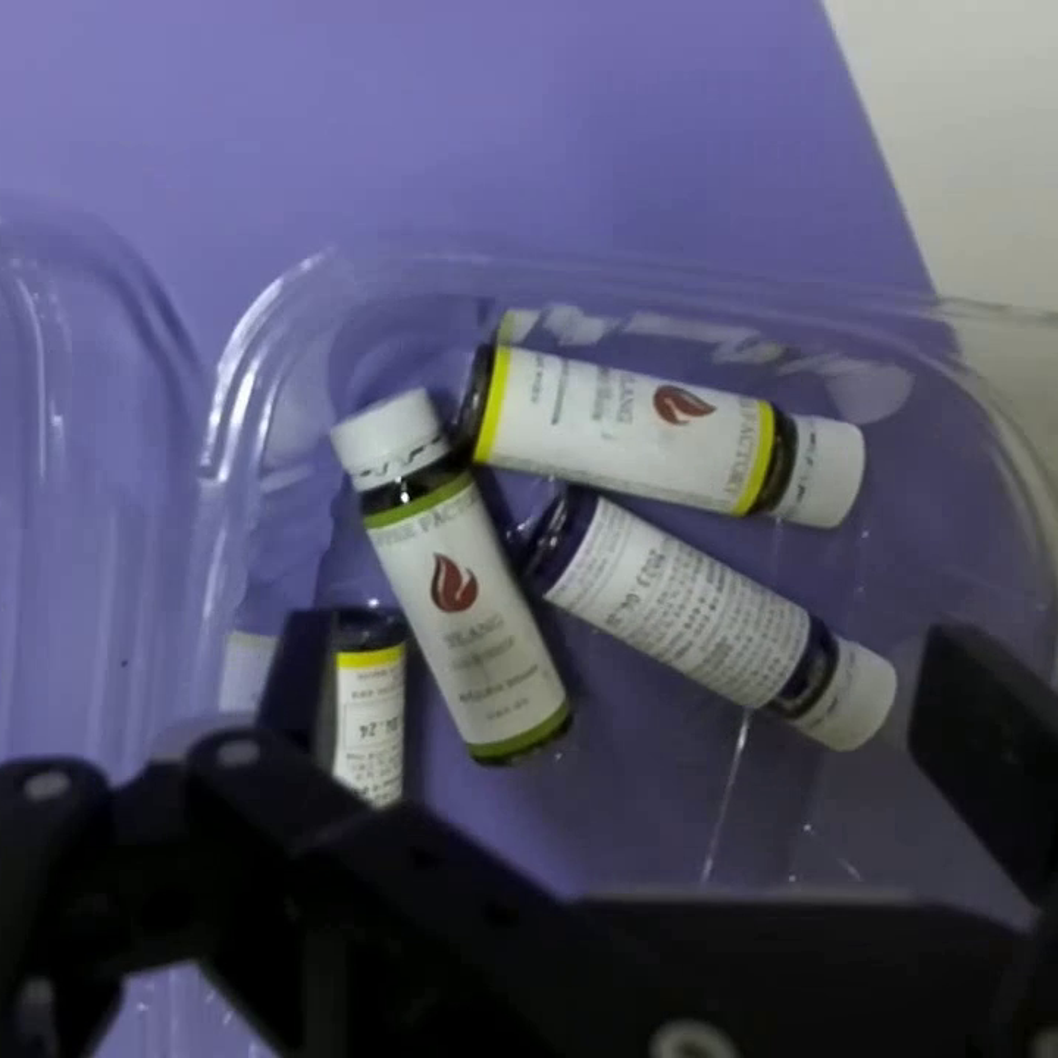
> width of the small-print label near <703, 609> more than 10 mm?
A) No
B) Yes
B
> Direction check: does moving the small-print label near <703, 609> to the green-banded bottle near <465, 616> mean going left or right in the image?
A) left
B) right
A
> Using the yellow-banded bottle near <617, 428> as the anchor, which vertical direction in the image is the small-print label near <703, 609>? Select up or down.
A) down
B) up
A
